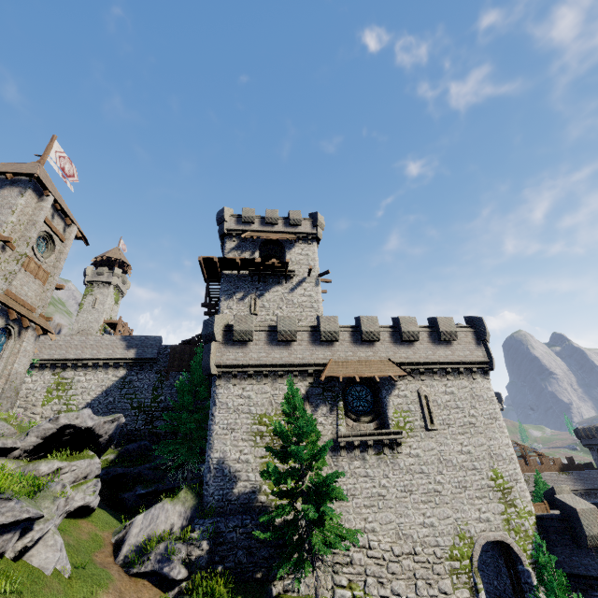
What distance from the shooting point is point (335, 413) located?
19297 mm

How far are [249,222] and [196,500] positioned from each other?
24742 mm

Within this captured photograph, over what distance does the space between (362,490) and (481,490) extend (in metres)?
7.52

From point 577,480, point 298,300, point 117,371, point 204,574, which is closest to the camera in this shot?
point 204,574

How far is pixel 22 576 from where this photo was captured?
9805mm

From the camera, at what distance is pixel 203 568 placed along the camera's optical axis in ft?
46.4

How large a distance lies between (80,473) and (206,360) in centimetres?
942

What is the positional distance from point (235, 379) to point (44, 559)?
10.8 metres

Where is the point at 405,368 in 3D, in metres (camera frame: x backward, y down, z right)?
(-21.03, 4.90, 7.53)

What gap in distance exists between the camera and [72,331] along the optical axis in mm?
55031

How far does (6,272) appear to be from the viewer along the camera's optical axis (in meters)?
18.7

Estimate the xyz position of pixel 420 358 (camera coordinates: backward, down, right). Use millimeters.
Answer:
(-21422, 4251, 8736)

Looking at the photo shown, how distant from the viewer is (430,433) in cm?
1945

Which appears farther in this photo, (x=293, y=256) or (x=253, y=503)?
(x=293, y=256)

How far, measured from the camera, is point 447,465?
61.2 feet

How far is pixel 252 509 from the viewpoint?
53.7 ft

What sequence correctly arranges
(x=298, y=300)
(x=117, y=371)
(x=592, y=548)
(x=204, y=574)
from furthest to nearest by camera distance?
(x=117, y=371) → (x=298, y=300) → (x=592, y=548) → (x=204, y=574)

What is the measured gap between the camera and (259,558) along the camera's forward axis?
14922mm

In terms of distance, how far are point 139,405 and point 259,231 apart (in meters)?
21.6

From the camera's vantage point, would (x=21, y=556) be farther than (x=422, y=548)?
No

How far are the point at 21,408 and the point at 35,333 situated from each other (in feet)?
44.1

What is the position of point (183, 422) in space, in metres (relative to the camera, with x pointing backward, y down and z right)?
(-25.02, 10.36, -9.65)

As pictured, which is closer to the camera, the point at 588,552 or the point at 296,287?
the point at 588,552
